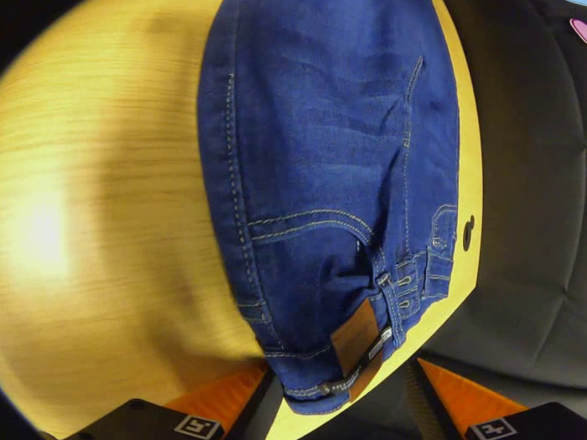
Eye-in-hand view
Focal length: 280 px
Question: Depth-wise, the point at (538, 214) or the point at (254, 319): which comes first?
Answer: the point at (254, 319)

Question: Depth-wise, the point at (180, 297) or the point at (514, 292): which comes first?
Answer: the point at (180, 297)

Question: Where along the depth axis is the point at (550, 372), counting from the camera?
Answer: approximately 29.7 cm

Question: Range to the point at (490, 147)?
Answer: approximately 43.4 cm

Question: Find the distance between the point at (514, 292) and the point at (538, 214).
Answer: approximately 20.1 cm

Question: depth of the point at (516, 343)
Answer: approximately 38.3 cm

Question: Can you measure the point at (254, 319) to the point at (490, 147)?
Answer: approximately 57.6 cm

